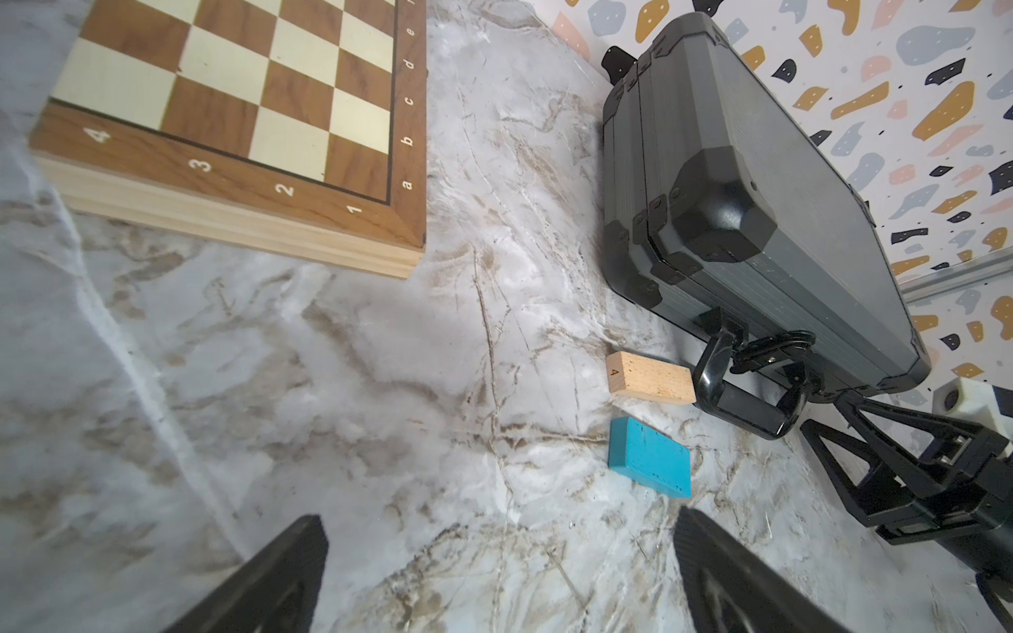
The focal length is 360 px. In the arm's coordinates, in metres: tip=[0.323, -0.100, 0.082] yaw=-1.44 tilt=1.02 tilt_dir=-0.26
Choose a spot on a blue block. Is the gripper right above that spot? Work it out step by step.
Blue block: pixel (649, 458)
Where the gripper would land: (411, 523)
Gap right in the image ≈ 0.140 m
Gap up in the image ≈ 0.031 m
Image right, in the arm's axes = (cos(yaw), sin(yaw)) = (cos(-1.44), sin(-1.44)) = (0.130, -0.991)
Image up, in the arm's axes = (-sin(yaw), cos(yaw)) = (0.991, 0.130)
Move = gap right * image right + gap up * image up = 0.140 * (0.130, -0.991) + 0.031 * (0.991, 0.130) = (0.049, -0.135) m
Goal = tip + move = (0.323, -0.100) + (0.049, -0.135) = (0.372, -0.235) m
Length of the move = sqrt(0.049^2 + (-0.135)^2) = 0.144 m
Lined up (within 0.02 m)? 0.144 >= 0.02, so no
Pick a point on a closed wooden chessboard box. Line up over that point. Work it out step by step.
Closed wooden chessboard box: pixel (247, 108)
Where the gripper would land: (411, 523)
Gap right in the image ≈ -0.093 m
Gap up in the image ≈ 0.139 m
Image right, in the arm's axes = (cos(yaw), sin(yaw)) = (cos(-1.44), sin(-1.44)) = (0.130, -0.991)
Image up, in the arm's axes = (-sin(yaw), cos(yaw)) = (0.991, 0.130)
Move = gap right * image right + gap up * image up = -0.093 * (0.130, -0.991) + 0.139 * (0.991, 0.130) = (0.126, 0.110) m
Goal = tip + move = (0.323, -0.100) + (0.126, 0.110) = (0.449, 0.010) m
Length of the move = sqrt(0.126^2 + 0.110^2) = 0.167 m
Already lined up (within 0.02 m)? 0.167 >= 0.02, so no
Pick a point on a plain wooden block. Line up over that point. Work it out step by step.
Plain wooden block: pixel (649, 379)
Where the gripper would land: (411, 523)
Gap right in the image ≈ 0.152 m
Gap up in the image ≈ 0.079 m
Image right, in the arm's axes = (cos(yaw), sin(yaw)) = (cos(-1.44), sin(-1.44)) = (0.130, -0.991)
Image up, in the arm's axes = (-sin(yaw), cos(yaw)) = (0.991, 0.130)
Move = gap right * image right + gap up * image up = 0.152 * (0.130, -0.991) + 0.079 * (0.991, 0.130) = (0.098, -0.140) m
Goal = tip + move = (0.323, -0.100) + (0.098, -0.140) = (0.421, -0.240) m
Length of the move = sqrt(0.098^2 + (-0.140)^2) = 0.171 m
Already lined up (within 0.02 m)? 0.171 >= 0.02, so no
